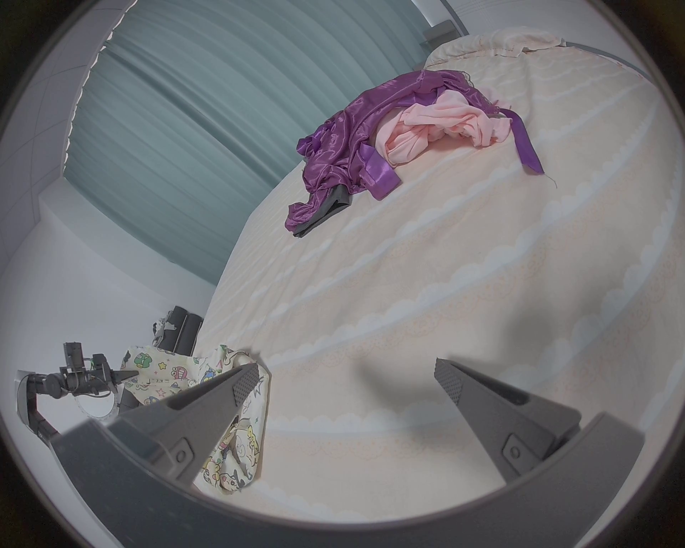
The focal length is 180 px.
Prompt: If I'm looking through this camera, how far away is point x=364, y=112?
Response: 0.250m

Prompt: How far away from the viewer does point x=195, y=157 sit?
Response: 1.076m

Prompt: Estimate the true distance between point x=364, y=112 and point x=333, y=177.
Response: 0.128m

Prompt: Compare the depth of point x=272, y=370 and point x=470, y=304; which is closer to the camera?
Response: point x=470, y=304

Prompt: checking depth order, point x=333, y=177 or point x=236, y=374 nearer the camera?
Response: point x=236, y=374

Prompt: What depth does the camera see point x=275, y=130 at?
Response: 1.072m

